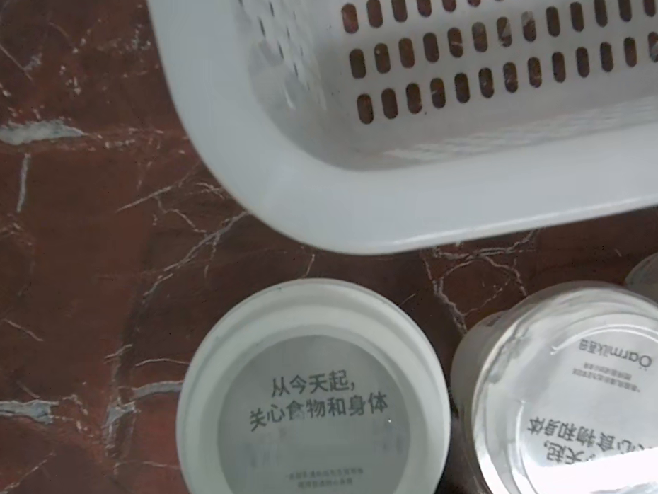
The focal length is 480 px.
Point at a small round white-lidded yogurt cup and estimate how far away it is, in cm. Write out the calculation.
Pixel: (315, 406)
Edge pixels: (176, 428), (449, 428)
Span in the image = 449 − 176 = 273 px
Actual span ≈ 7.3 cm
Distance from the camera = focal length × actual span ÷ span in the image = 480 × 7.3 ÷ 273 = 12.8 cm
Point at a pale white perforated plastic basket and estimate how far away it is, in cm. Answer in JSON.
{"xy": [451, 59], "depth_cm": 18.2}
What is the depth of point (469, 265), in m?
0.193
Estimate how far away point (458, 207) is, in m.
0.088
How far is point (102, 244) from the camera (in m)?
0.189
